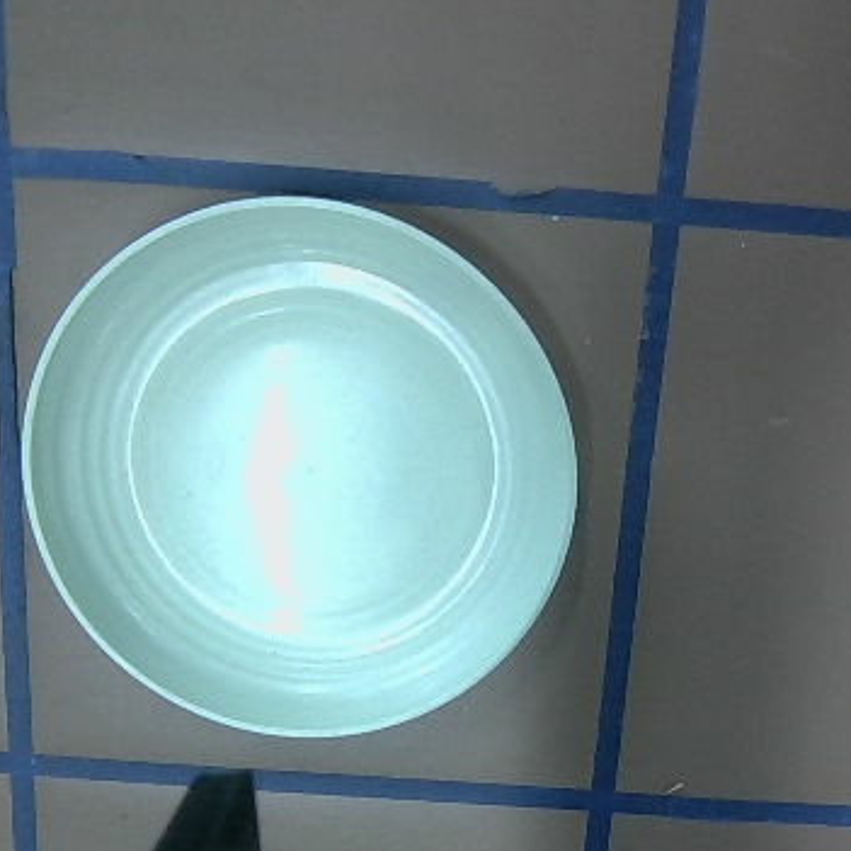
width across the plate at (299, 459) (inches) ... 8
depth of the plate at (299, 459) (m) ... 0.42
